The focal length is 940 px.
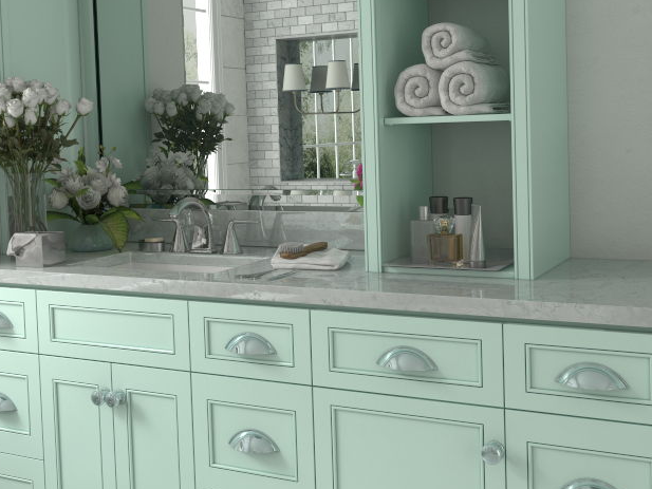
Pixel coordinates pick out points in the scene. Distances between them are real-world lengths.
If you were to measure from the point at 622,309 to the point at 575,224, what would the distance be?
2.57ft

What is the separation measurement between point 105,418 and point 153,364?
0.90 feet

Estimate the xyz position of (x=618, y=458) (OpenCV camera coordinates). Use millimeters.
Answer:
(682, 497, 2241)

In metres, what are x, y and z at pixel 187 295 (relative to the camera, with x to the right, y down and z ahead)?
(-0.40, 0.15, 2.74)

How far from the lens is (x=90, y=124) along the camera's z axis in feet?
12.3

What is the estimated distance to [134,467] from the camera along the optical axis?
9.60 feet

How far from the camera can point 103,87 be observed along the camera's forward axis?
3.70 m

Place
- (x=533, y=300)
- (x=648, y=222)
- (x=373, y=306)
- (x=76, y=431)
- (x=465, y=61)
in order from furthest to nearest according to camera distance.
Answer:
1. (x=76, y=431)
2. (x=648, y=222)
3. (x=465, y=61)
4. (x=373, y=306)
5. (x=533, y=300)

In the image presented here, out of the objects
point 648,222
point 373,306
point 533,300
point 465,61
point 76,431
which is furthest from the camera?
point 76,431

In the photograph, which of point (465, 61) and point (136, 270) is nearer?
point (465, 61)

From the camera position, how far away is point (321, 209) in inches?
130

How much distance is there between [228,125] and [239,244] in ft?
1.56

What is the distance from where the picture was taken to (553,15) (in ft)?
8.90

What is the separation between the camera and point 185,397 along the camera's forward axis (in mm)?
2795

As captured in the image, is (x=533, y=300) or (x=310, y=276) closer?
(x=533, y=300)

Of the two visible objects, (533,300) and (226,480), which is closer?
(533,300)

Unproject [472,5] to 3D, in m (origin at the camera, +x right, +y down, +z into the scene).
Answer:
(0.47, -0.77, 2.98)

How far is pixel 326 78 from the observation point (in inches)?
128

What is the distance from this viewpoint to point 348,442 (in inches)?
101

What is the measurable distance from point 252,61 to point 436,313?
1.38m

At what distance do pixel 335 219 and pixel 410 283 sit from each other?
0.77m

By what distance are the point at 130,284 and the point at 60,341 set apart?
1.17ft

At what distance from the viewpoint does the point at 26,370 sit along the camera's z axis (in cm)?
308
